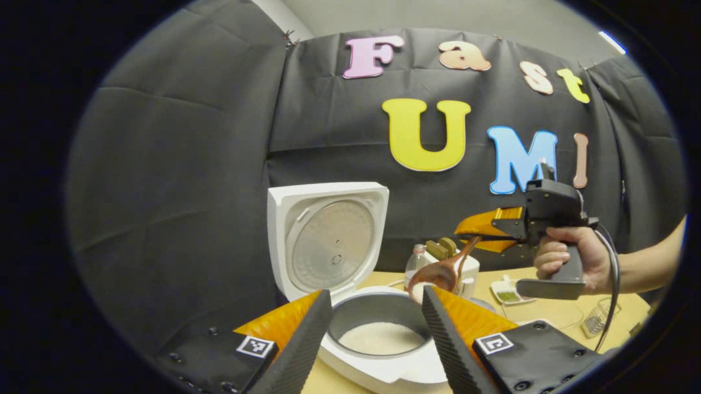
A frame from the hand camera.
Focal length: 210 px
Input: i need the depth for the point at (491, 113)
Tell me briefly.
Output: Around 26.4 in.
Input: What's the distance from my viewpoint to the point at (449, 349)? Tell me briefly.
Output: I'd say 2.6 in.
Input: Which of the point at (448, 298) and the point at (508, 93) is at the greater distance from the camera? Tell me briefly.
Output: My answer is the point at (508, 93).
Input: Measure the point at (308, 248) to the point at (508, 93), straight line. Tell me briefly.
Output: Somewhere around 40.9 in.
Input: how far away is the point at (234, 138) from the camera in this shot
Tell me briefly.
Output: Somewhere near 27.0 in.
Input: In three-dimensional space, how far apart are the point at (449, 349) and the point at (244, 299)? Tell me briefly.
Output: Close to 33.1 in.
